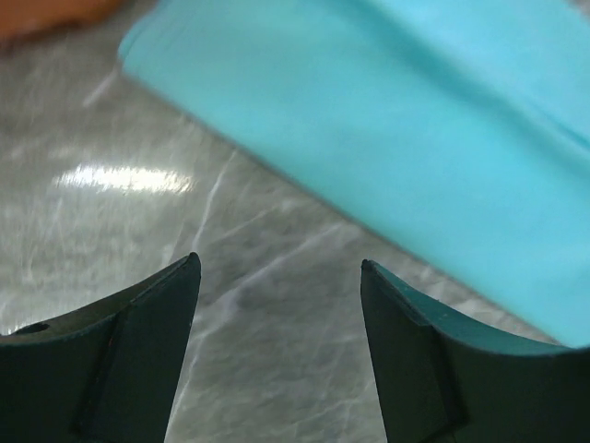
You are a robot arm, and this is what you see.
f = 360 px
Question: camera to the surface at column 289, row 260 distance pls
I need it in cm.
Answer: 21.6 cm

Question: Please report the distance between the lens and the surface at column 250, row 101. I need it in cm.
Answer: 20.7 cm

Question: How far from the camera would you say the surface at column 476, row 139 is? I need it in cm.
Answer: 24.1 cm

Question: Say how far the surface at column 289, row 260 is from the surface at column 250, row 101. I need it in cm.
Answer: 9.5 cm

